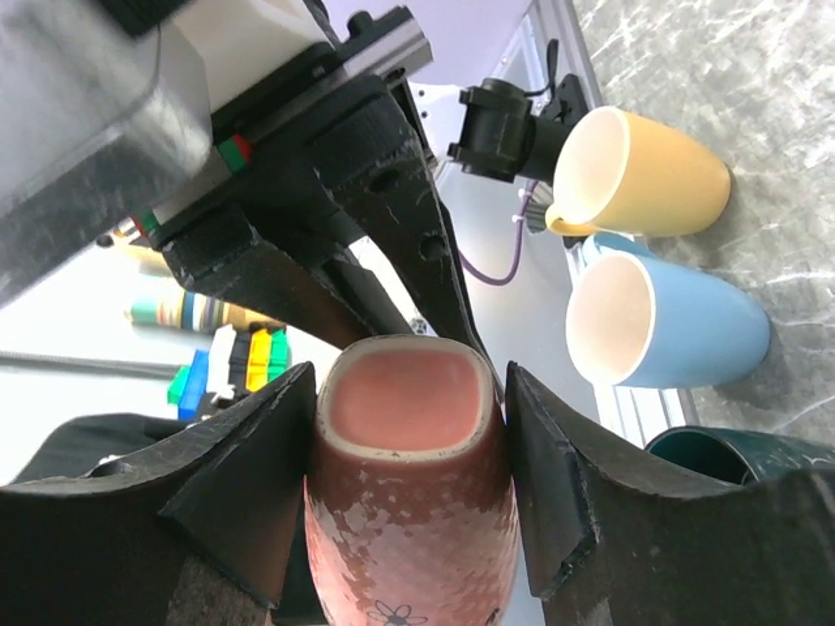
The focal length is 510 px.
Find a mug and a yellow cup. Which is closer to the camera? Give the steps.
Mug: at (654, 322), depth ≈ 27.5 cm
Yellow cup: at (630, 175), depth ≈ 32.1 cm
Comparison: 27.5 < 32.1
Answer: mug
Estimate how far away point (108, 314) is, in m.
2.475
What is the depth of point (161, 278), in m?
2.516
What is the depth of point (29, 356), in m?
2.344
